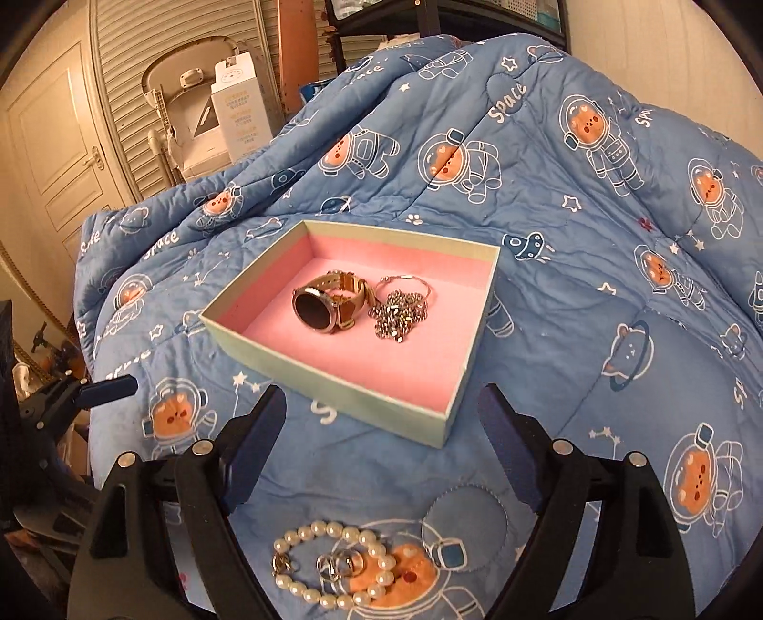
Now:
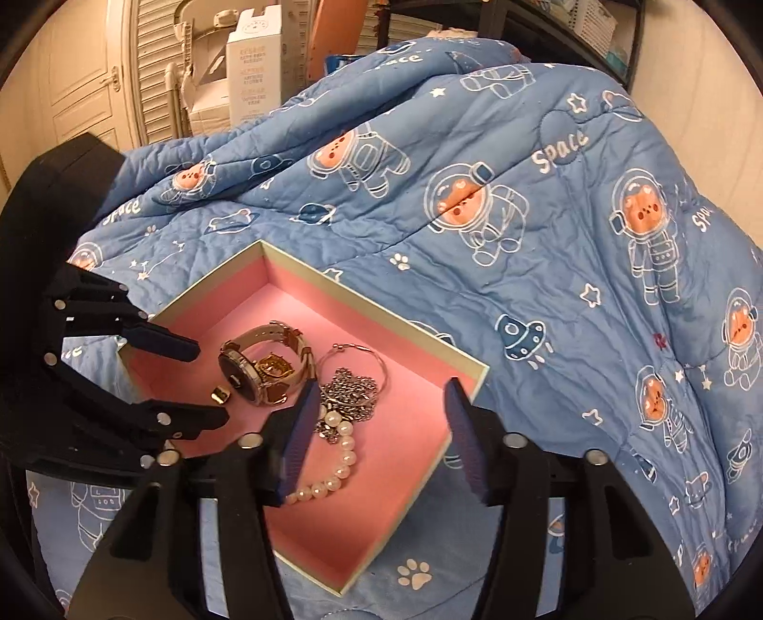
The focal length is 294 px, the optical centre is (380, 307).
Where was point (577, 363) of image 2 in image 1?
[578, 254]
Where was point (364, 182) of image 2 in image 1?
[368, 169]
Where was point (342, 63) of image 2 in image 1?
[317, 89]
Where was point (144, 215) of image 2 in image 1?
[183, 243]
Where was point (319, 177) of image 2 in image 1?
[331, 175]
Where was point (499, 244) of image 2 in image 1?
[485, 185]
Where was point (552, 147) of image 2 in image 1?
[501, 102]
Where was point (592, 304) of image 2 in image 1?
[574, 209]
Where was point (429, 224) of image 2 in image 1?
[428, 186]
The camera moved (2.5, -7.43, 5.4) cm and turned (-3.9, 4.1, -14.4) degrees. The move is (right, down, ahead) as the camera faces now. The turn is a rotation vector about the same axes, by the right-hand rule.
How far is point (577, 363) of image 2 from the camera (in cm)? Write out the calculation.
Same point in image 1: (578, 254)
Lens distortion: too large to triangulate
Estimated depth ≈ 22.2 cm
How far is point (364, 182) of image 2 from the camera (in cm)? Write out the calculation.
Same point in image 1: (368, 169)
Lens distortion: too large to triangulate
Estimated depth ≈ 28.8 cm
